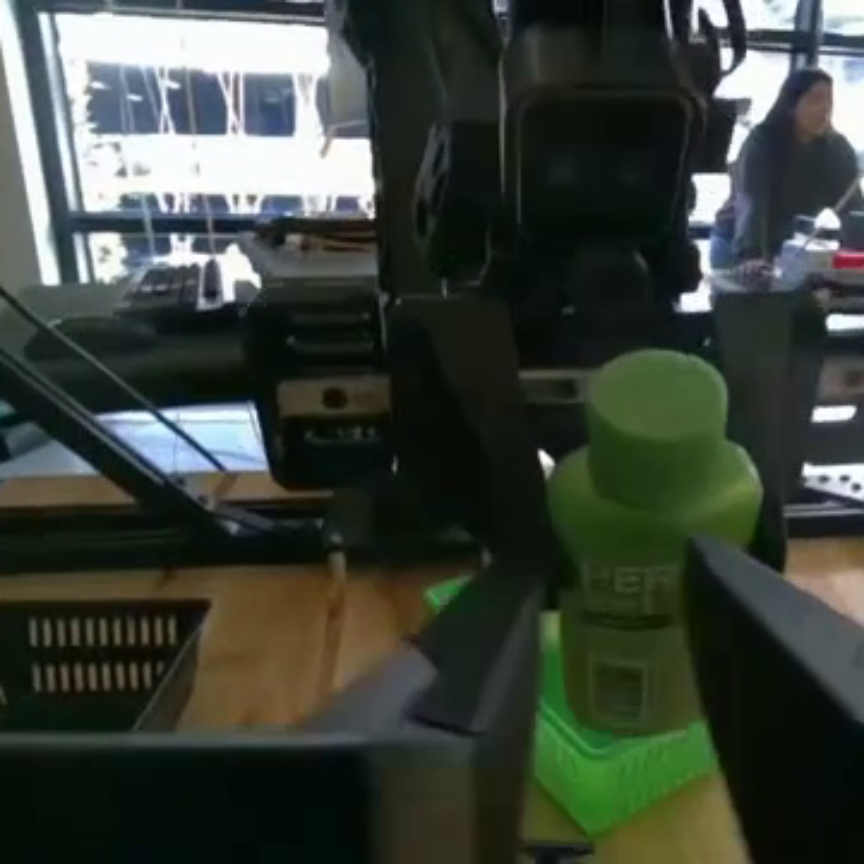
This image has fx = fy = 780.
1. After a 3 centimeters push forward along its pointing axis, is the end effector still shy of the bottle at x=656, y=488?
nope
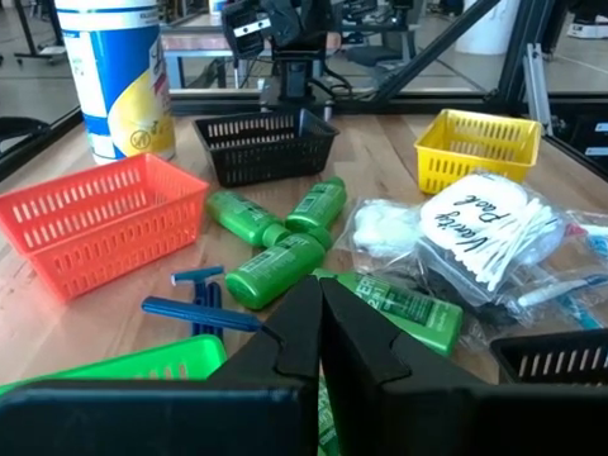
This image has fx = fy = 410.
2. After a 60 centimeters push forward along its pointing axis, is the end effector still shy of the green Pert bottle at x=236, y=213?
nope
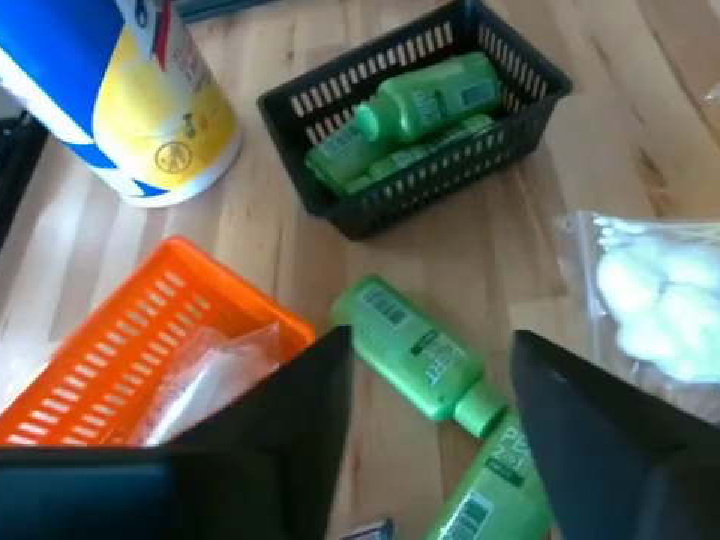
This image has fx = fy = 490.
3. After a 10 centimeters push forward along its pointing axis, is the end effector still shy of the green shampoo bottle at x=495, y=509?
nope
